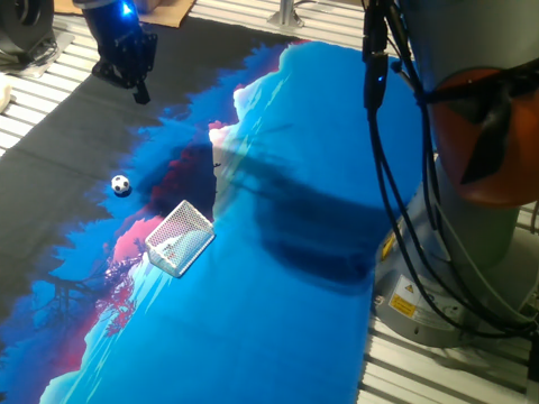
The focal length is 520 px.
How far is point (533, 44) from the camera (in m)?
0.44
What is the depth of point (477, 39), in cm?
45.1
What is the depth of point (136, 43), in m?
0.77
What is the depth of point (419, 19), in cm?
48.1
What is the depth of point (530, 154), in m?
0.46
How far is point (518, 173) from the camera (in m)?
0.47
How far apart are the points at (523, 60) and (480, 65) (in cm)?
3.3
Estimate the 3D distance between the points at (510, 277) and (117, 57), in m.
0.61
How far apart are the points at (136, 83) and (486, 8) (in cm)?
50.0
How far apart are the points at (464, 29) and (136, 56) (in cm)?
47.3
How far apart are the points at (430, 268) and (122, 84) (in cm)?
50.5
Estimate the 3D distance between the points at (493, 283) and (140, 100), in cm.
56.3
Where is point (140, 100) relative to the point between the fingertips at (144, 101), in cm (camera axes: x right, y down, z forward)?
-0.4, 0.1, -1.5
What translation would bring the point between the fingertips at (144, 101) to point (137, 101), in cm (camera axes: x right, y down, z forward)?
-0.9, 0.3, -1.6
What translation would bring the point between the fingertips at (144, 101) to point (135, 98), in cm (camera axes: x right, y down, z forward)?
-1.3, -0.3, -1.5
